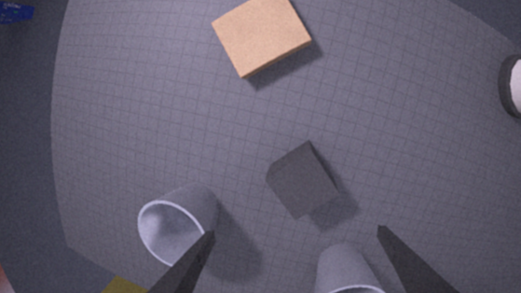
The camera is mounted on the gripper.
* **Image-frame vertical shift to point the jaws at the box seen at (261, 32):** up
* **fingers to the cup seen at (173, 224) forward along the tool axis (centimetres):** 10.5
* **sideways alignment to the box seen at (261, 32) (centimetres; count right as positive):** -3.1
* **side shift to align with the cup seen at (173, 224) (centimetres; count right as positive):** -14.4
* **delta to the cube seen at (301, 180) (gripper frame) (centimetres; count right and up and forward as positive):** 0.6, 0.8, 7.8
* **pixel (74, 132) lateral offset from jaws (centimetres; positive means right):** -33.2
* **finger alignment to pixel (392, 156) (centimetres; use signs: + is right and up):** 11.2, 1.8
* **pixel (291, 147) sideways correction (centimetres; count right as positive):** -0.3
